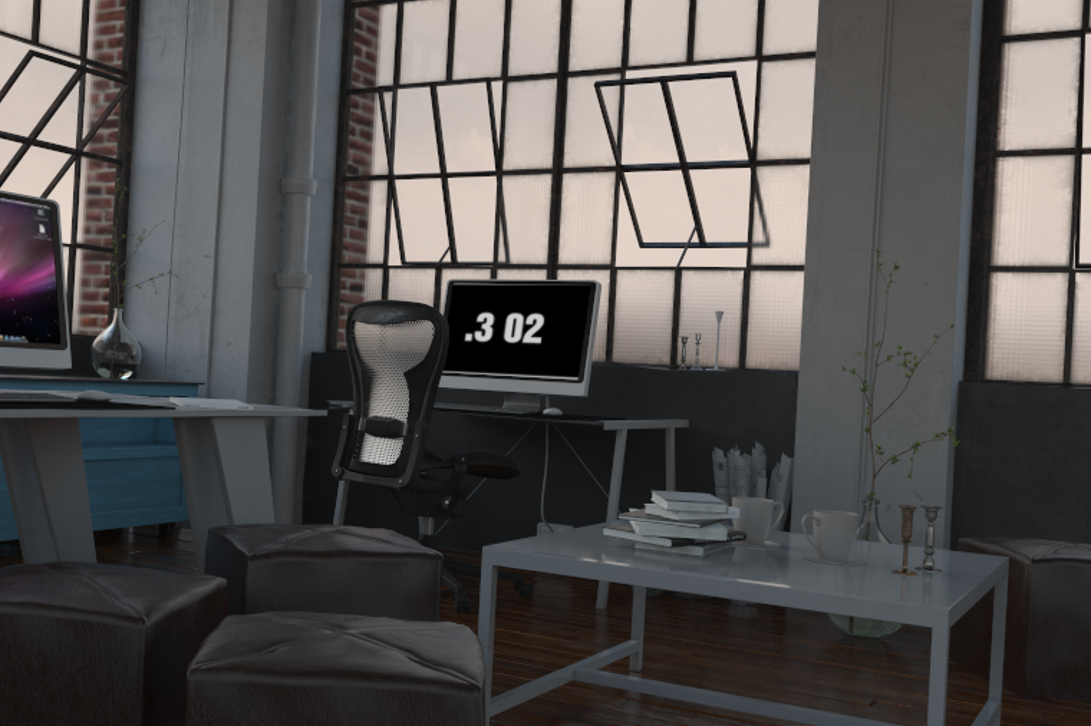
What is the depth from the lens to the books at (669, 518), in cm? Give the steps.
Edges: (619, 515), (734, 521)
Physical span across the view ~ 27.2 cm
Apparent span = sqrt((734 - 619)**2 + (521 - 515)**2) = 115 px
Focal length ~ 1270 px
Depth = focal length * physical span / apparent span = 1270 * 27.2 / 115 = 300.4 cm
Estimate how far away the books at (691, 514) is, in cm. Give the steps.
Edges: (644, 510), (738, 515)
Physical span across the view ~ 22.2 cm
Apparent span = sqrt((738 - 644)**2 + (515 - 510)**2) = 94 px
Depth = focal length * physical span / apparent span = 1270 * 22.2 / 94 = 299.9 cm
